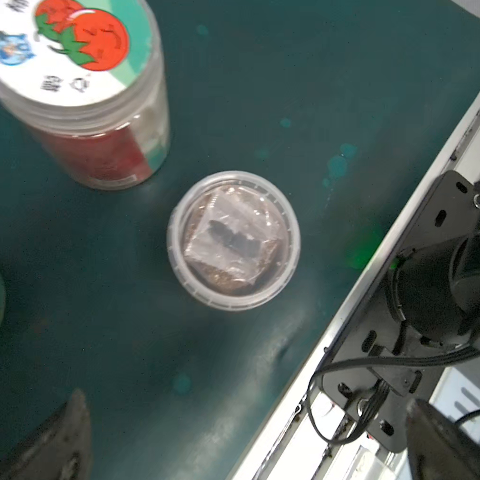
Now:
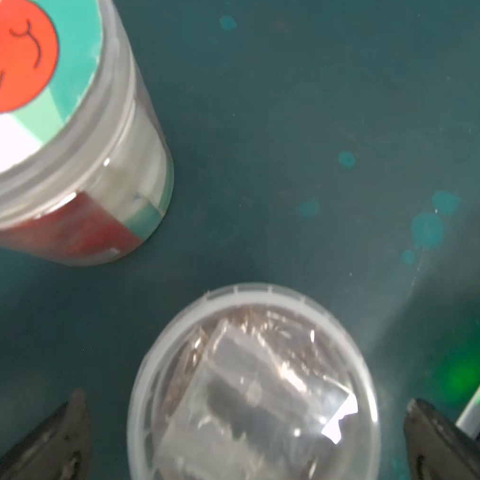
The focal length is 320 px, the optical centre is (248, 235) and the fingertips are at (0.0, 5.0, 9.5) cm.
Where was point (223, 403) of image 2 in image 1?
[219, 231]
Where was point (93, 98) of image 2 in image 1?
[150, 65]
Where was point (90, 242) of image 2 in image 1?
[123, 164]
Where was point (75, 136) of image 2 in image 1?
[139, 85]
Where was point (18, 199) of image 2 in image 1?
[109, 116]
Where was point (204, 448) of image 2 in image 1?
[210, 251]
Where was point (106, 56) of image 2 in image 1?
[154, 44]
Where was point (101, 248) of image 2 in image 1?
[128, 172]
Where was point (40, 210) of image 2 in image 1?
[116, 126]
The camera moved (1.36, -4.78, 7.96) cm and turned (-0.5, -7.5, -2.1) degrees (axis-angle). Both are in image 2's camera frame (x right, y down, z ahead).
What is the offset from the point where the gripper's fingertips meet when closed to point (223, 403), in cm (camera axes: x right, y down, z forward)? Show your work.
Same point in image 1: (219, 231)
Lens distortion: small
Without the rotation = (219, 231) rotated by (0.5, 7.5, 2.1) degrees = (261, 228)
Parallax in y = 228 − 403 = -175 px
Pixels from centre = 228 − 235 = -7 px
Depth = (focal length × move down − pixels from centre × move ahead) / parallax = (320 × (-4.78) − (-7) × 7.96) / (-175) = (-1529.6 − (-55.72)) / (-175) = -1473.88 / (-175) = 8.4 cm
Right of the camera ≈ -0.7 cm
Down from the camera ≈ 4.1 cm
Offset = (right, down, depth) − fingertips = (-0.7, 4.1, 8.4) − (0.0, 5.0, 9.5) = (-0.7, -0.9, -1.1) cm
Between the fingers? maybe
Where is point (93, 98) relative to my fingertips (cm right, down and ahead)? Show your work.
Same point in image 1: (150, 65)
Lens distortion: small
Without the rotation = (150, 65) rotated by (0.5, 7.5, 2.1) degrees = (200, 64)
Parallax in x = 200 − 93 = 107 px
Pixels from centre = 200 − 248 = -48 px
Depth = (focal length × move right − pixels from centre × move ahead) / parallax = (320 × 1.36 − (-48) × 7.96) / 107 = (435.2 − (-382.08)) / 107 = 817.28 / 107 = 7.6 cm
Right of the camera ≈ -3.7 cm
Down from the camera ≈ -3.1 cm
Offset = (right, down, depth) − fingertips = (-3.7, -3.1, 7.6) − (0.0, 5.0, 9.5) = (-3.7, -8.1, -1.9) cm
Between the fingers? no
